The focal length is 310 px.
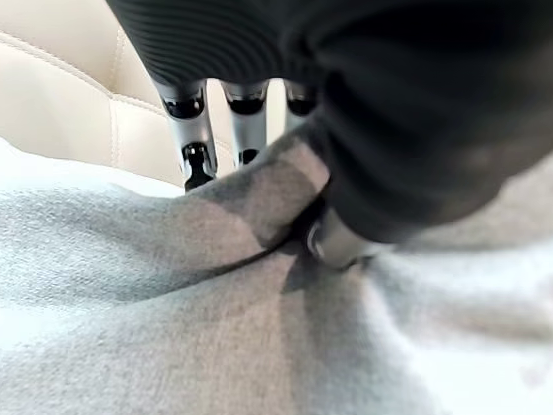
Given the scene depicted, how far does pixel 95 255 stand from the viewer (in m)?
0.09

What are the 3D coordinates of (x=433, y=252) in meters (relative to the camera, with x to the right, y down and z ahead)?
(0.065, 0.019, 0.124)

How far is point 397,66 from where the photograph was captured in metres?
0.04

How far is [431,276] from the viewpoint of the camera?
0.11 metres

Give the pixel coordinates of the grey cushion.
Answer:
[224, 346]

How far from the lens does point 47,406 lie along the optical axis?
72mm

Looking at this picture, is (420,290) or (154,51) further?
(420,290)

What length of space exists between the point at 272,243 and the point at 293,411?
0.05 m

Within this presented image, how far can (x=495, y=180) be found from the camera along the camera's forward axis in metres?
0.06

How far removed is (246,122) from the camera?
0.459 ft

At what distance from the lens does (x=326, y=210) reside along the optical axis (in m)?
0.09

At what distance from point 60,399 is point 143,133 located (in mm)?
363

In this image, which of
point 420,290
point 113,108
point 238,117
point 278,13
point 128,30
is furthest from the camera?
point 113,108

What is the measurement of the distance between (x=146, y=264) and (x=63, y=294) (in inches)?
0.86

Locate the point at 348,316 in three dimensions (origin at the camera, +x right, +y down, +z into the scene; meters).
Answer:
(0.022, 0.033, 0.092)

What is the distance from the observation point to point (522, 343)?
114 mm

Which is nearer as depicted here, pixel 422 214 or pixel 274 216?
pixel 422 214
